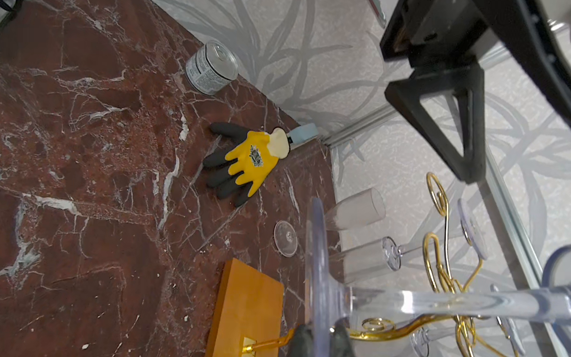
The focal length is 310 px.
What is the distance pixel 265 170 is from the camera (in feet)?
2.045

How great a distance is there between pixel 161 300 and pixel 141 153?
18.9 cm

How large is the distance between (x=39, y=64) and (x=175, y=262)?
282 mm

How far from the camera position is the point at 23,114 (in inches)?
14.76

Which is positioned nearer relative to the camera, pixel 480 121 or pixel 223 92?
pixel 480 121

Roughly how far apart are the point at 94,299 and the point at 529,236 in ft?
2.322

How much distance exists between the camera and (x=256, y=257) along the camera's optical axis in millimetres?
565

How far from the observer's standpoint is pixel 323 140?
991 millimetres

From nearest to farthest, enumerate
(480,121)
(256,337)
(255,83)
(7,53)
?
1. (480,121)
2. (7,53)
3. (256,337)
4. (255,83)

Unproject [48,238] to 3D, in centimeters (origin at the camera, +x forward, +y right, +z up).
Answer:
(35.7, -24.3, -5.7)

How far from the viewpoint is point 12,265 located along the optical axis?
32.9 cm

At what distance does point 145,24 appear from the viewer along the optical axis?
551 mm

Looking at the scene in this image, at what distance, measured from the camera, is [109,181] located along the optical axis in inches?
16.60

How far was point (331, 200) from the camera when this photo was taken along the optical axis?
841 millimetres

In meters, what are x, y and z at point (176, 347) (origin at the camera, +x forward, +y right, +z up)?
(0.416, -0.132, -0.193)

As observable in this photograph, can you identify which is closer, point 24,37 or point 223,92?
point 24,37

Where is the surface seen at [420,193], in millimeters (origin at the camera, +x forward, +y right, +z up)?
(747, 339, -34)

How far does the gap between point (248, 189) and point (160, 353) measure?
0.856 feet

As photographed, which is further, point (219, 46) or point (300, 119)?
point (300, 119)

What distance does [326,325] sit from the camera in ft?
0.282

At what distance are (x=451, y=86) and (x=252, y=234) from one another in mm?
445

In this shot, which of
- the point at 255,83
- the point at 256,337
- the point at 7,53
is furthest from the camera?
the point at 255,83

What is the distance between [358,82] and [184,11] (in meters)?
0.444
